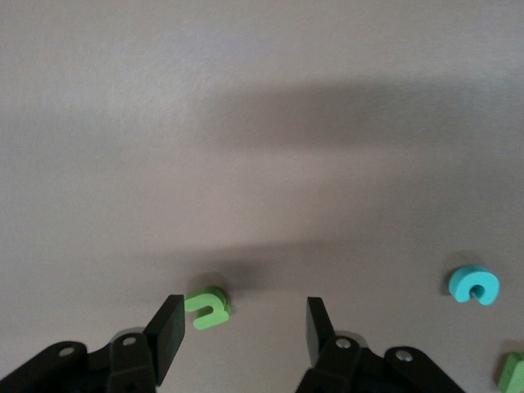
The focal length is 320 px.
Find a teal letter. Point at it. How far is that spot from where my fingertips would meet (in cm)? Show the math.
Where the fingertips would meet: pixel (244, 319), depth ≈ 16.4 cm
Teal letter: pixel (474, 284), depth ≈ 18.2 cm
Forward = object depth − fingertip depth = 18.2 − 16.4 = 1.8 cm
Right of the fingertips ≈ 13.2 cm
Down from the fingertips ≈ -1.3 cm
Total distance = √(forward² + right² + down²) = √(1.8² + 13.2² + (-1.3)²) = 13.4 cm
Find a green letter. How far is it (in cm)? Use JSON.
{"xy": [206, 307], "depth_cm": 20.4}
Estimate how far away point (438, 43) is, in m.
0.158
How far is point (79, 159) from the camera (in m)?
0.178
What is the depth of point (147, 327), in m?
0.124
